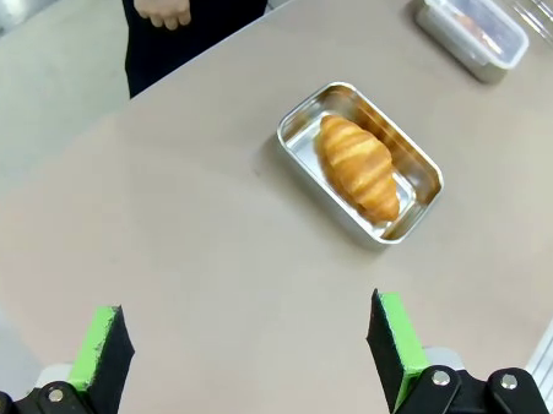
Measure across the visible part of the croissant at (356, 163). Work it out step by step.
Real span ~ 13.2 cm
Opposite edges: (320, 127), (399, 206)
Span in the image = sqrt((399 - 320)**2 + (206 - 127)**2) = 112 px
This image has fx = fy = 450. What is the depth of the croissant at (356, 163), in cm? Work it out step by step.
Distance = focal length * real span / span in the image = 450 * 13.2 / 112 = 53.0 cm
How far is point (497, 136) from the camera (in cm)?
59.2
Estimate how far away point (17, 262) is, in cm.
43.8
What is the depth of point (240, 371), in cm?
42.8
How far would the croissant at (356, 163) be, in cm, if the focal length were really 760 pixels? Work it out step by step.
Distance = focal length * real span / span in the image = 760 * 13.2 / 112 = 89.6 cm
